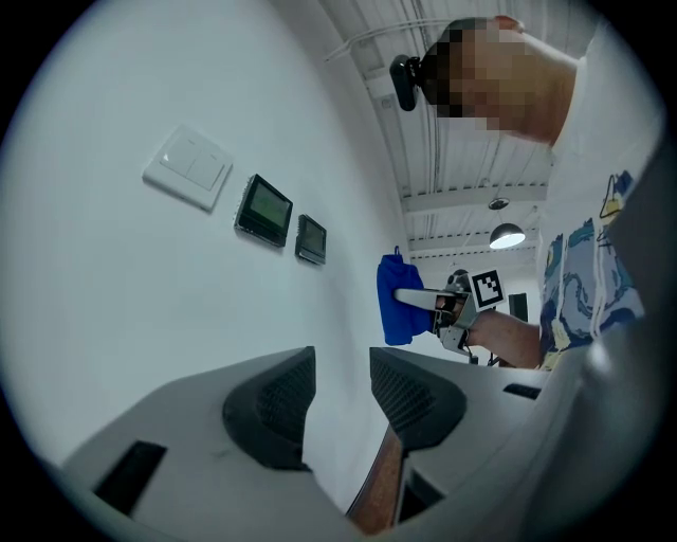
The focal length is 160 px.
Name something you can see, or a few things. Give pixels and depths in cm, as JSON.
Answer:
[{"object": "panels", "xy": [263, 211], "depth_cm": 21.1}, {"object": "cloth", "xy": [395, 322], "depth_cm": 24.9}]

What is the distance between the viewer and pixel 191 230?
0.431 feet

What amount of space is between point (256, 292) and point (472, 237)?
13.733 feet

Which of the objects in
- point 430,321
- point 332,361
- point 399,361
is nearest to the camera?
point 399,361

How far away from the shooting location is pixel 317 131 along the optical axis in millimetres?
377

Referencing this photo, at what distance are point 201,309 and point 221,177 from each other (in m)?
0.16

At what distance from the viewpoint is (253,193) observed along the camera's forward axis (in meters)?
0.20

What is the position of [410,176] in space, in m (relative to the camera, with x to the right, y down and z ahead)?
(1.064, -1.396, 2.058)

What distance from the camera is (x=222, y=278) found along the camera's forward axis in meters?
0.16

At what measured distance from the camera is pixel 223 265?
16.5 cm

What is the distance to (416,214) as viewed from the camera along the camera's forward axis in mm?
2486

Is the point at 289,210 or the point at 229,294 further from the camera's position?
the point at 289,210

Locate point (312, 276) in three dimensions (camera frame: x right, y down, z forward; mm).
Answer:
(-53, 13, 311)

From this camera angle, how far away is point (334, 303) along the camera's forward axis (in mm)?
371

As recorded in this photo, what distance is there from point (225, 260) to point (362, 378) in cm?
51.8

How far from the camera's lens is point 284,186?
0.860 feet

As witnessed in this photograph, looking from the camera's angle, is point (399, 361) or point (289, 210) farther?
point (289, 210)

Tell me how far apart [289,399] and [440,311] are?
0.882 feet
